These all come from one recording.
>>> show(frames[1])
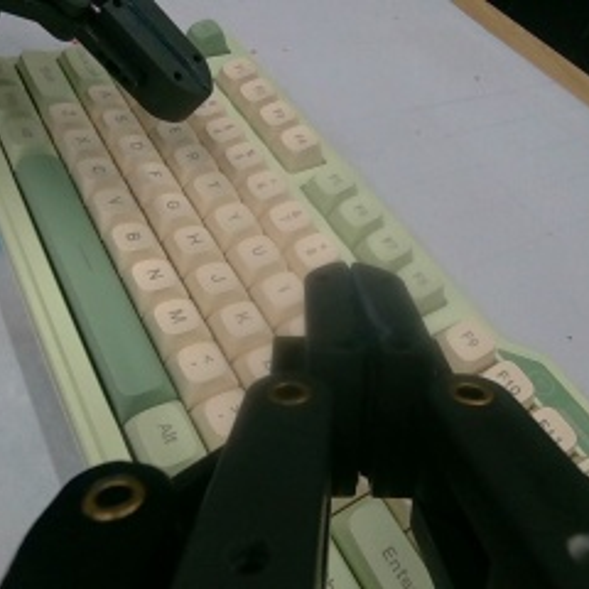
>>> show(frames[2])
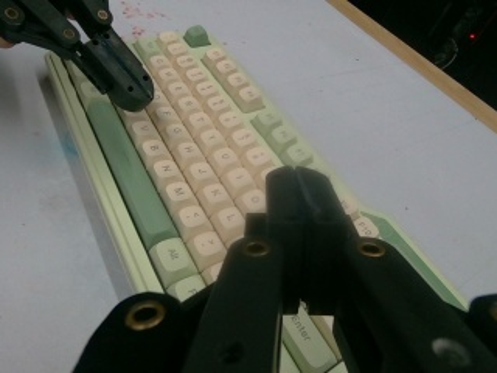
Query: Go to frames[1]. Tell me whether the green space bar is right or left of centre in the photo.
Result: left
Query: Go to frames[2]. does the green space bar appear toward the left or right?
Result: left
